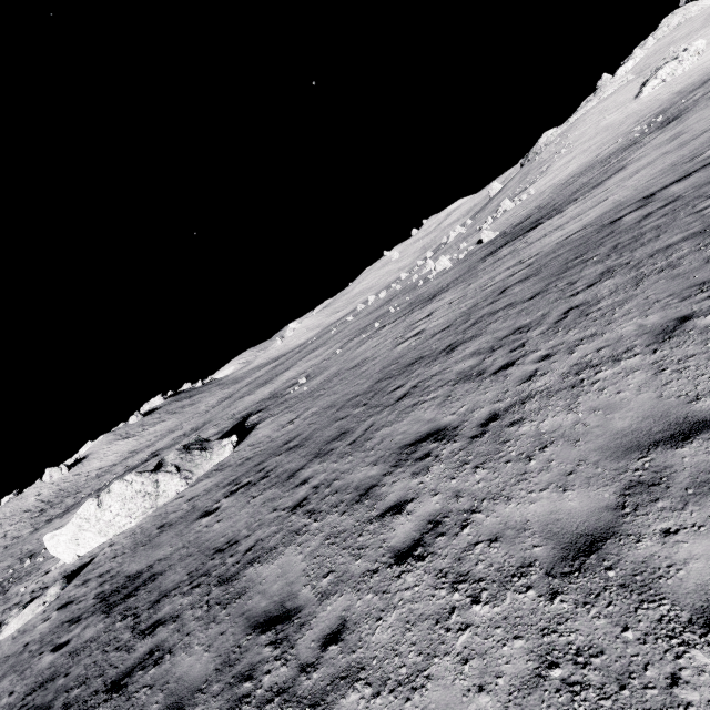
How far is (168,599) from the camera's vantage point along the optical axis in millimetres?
8016

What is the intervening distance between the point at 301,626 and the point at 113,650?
5482 mm

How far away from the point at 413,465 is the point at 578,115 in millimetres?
93588

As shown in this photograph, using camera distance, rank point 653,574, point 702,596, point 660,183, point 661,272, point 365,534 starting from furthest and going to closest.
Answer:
1. point 660,183
2. point 661,272
3. point 365,534
4. point 653,574
5. point 702,596

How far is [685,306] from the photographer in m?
5.88

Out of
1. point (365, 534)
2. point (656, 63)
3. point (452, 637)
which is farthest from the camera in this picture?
point (656, 63)

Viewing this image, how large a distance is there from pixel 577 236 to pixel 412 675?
16.4 m

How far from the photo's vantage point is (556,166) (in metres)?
53.1

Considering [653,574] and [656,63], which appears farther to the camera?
[656,63]

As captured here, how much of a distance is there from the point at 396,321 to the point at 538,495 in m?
22.1

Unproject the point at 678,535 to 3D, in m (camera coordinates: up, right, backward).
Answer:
(-1.57, 2.81, -3.09)

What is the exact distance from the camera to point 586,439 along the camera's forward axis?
15.4ft

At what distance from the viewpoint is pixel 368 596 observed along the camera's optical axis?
15.0ft

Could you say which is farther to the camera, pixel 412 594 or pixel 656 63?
pixel 656 63

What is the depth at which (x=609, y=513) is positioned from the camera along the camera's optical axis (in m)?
3.63

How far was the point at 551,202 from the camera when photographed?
33.8 m

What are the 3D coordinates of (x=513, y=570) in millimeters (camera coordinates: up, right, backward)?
(-2254, 1652, -3709)

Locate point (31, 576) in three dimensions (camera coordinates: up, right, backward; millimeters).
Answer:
(-12362, -18062, -19828)

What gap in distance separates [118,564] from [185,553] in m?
5.17

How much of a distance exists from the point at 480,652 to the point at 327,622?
86.3 inches

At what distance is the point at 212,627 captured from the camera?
6.04 meters

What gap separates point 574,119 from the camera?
7225 cm

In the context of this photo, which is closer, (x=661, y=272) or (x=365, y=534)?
(x=365, y=534)
